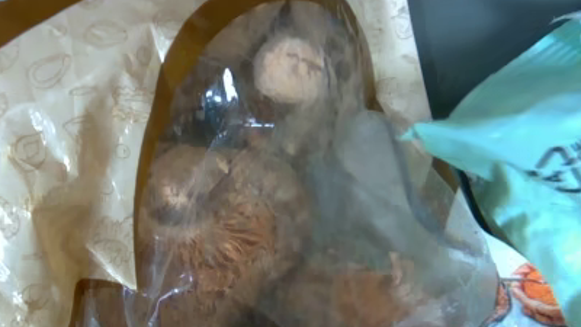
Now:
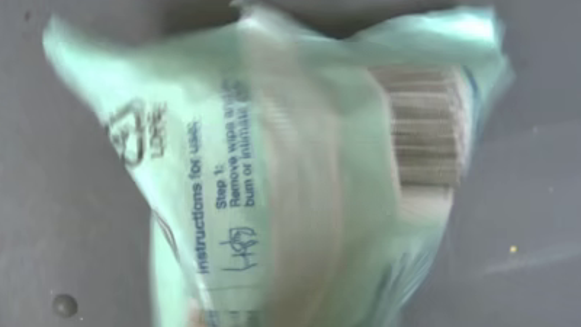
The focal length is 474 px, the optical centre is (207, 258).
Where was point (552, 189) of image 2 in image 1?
out of view
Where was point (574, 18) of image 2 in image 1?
out of view
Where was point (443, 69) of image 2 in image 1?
out of view
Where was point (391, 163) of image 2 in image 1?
out of view
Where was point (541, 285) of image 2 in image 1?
out of view
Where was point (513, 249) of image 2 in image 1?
out of view
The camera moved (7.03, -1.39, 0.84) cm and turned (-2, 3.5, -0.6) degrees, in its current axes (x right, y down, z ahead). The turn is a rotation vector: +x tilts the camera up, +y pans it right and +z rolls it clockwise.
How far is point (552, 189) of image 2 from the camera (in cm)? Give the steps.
Same point in image 1: out of view, so can't triangulate
Estimated depth ≈ 11.0 cm
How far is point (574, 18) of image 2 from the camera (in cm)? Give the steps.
Same point in image 1: out of view, so can't triangulate
Estimated depth ≈ 9.9 cm
